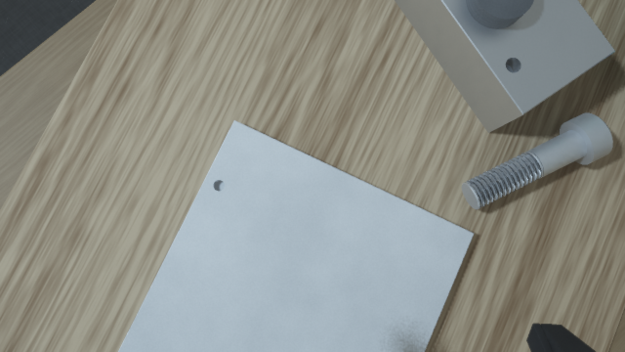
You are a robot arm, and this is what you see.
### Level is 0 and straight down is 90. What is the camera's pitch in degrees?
approx. 82 deg

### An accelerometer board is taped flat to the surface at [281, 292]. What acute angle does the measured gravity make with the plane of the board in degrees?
approx. 90 deg

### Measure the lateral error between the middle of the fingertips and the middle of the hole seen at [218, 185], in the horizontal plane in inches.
approx. 2 inches

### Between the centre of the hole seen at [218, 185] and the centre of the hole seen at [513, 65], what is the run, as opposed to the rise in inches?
approx. 6 inches

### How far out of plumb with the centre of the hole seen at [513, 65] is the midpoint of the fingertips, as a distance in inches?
approx. 6 inches

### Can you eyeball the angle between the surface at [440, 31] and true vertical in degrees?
approx. 0 deg

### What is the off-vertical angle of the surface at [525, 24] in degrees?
approx. 90 deg

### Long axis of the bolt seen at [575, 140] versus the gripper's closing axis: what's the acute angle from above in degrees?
approx. 26 deg

